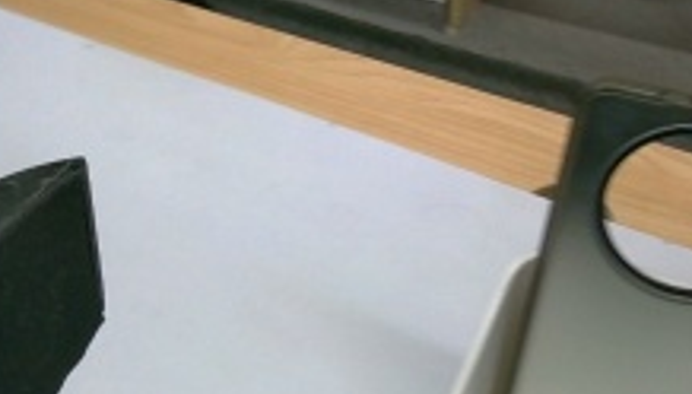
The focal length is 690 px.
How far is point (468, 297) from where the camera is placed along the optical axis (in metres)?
0.33

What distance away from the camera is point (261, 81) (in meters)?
0.49

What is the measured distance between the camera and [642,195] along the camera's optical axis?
0.40 metres

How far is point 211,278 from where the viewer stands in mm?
351

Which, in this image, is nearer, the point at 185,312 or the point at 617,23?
the point at 185,312

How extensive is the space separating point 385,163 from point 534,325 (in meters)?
0.18

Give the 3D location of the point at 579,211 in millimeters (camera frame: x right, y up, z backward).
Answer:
(71, -4, -208)

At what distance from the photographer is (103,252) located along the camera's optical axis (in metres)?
0.37

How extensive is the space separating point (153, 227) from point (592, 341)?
24.0cm

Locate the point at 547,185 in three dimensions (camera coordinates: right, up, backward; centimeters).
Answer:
(11.9, 0.7, -40.5)

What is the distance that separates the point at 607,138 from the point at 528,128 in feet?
0.82

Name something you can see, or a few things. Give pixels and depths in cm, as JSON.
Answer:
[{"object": "plate", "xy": [633, 389], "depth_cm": 22.5}]

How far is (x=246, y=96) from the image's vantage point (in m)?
0.45

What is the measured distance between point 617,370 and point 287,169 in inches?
8.89

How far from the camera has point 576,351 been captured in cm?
22.8

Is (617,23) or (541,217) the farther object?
(617,23)

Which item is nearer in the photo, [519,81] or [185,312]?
[185,312]

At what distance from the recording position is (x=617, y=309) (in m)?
0.22
